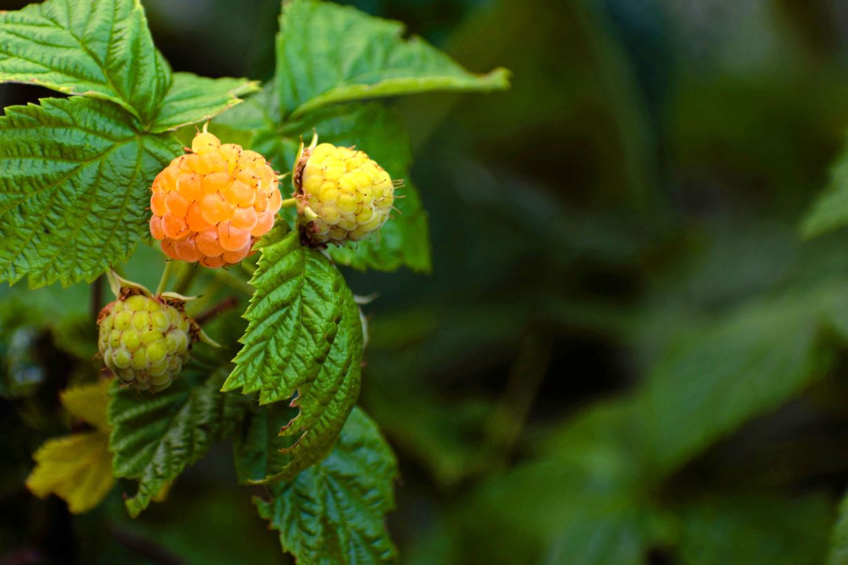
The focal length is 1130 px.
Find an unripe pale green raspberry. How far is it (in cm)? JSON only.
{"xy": [342, 194], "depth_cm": 15.4}
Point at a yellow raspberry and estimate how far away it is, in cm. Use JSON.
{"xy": [213, 202], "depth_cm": 14.9}
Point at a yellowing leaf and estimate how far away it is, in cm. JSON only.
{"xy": [78, 453], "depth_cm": 17.9}
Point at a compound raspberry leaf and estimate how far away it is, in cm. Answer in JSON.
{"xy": [44, 195], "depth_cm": 16.1}
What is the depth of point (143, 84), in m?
0.167
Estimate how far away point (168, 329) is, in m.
0.155
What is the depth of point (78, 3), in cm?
17.6
